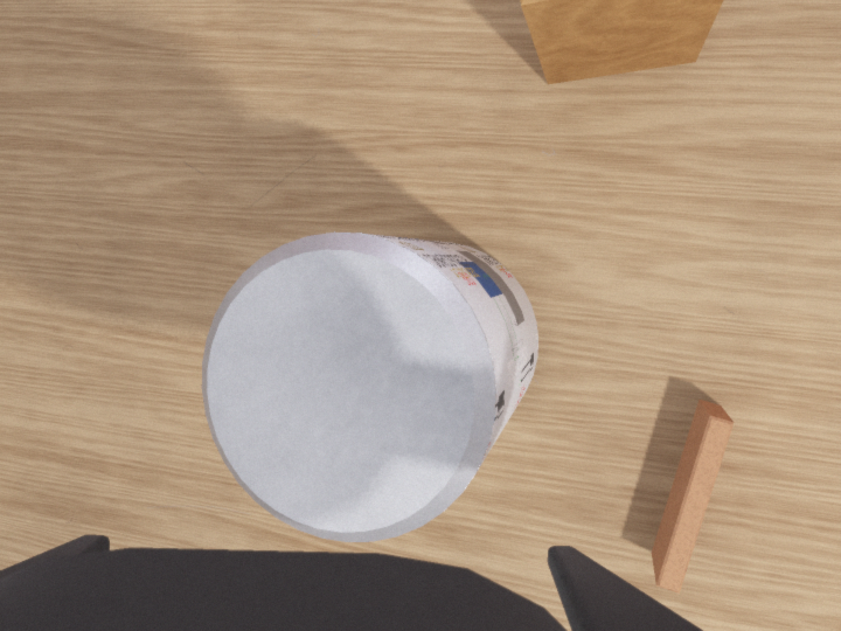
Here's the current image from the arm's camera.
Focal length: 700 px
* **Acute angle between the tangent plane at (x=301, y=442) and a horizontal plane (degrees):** 0
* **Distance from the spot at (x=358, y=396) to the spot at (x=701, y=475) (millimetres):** 123
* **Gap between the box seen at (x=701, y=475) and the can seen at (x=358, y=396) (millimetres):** 57
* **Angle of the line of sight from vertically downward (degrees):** 16
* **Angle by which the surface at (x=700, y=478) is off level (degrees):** 1
